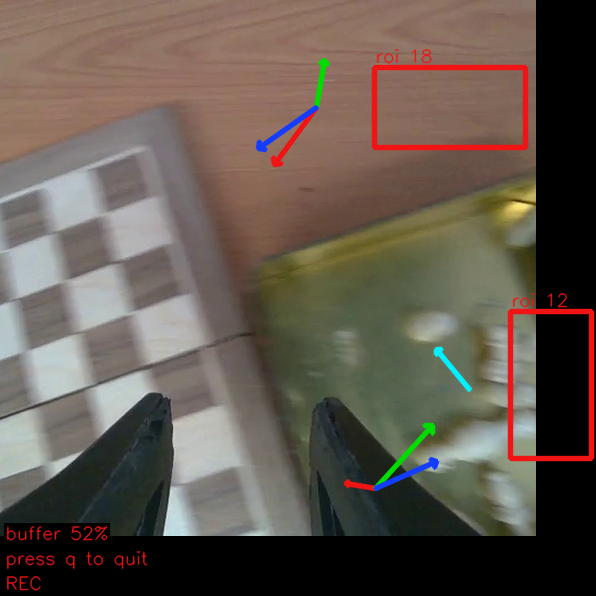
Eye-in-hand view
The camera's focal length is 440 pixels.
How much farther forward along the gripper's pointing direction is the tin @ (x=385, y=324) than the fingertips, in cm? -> 12.7cm
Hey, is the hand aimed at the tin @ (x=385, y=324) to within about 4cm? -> no
